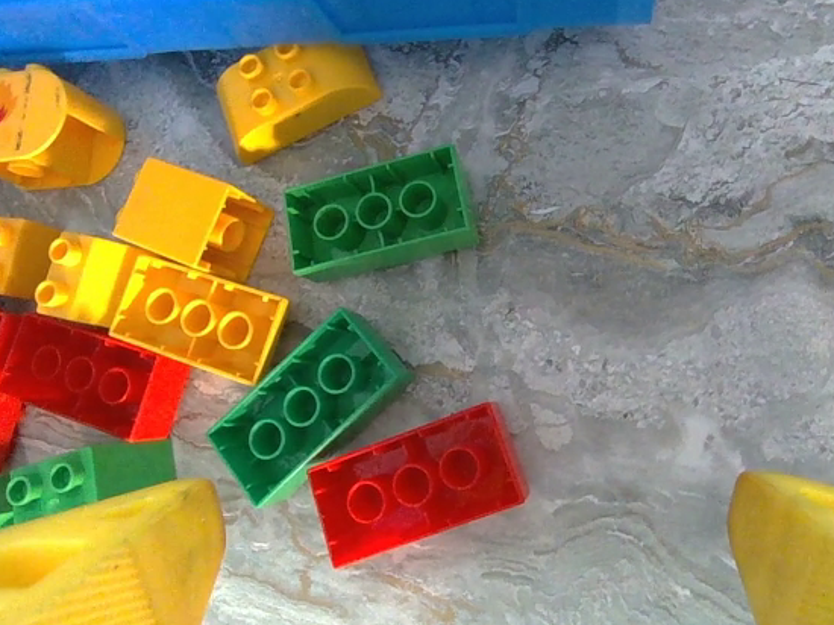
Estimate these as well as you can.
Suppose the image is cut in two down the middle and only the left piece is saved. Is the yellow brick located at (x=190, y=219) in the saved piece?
Yes
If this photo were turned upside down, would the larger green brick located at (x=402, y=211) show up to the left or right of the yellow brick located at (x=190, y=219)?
Left
